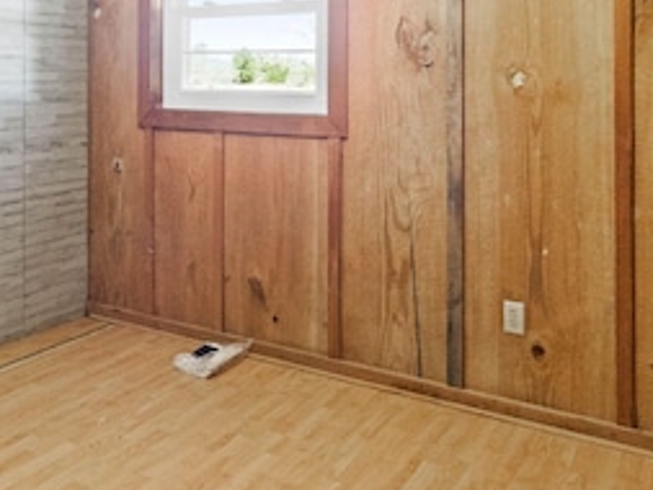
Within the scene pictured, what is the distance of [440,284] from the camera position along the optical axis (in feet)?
10.6

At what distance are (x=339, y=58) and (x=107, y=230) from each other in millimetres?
1582

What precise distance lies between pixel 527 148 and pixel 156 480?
1.79 meters

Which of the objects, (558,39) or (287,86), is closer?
(558,39)

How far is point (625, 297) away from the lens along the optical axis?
115 inches

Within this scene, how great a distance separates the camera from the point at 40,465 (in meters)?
2.50

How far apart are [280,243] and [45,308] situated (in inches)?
51.2

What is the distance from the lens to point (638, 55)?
2811 millimetres

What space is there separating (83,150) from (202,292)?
3.37 ft

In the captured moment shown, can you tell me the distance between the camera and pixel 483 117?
3.08 m

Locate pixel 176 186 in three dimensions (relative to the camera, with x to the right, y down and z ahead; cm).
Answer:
(-76, -29, 378)

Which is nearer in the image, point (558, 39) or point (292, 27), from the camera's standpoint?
point (558, 39)

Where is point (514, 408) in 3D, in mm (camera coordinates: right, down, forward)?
(687, 615, 3128)

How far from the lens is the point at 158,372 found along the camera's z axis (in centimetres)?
336

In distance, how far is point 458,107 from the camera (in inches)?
122

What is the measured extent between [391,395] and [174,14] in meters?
2.09

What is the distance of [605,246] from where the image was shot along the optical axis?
2933mm

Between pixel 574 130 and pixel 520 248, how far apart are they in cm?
48

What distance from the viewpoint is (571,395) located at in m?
3.06

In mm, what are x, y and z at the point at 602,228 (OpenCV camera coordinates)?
(951, -68, 2932)
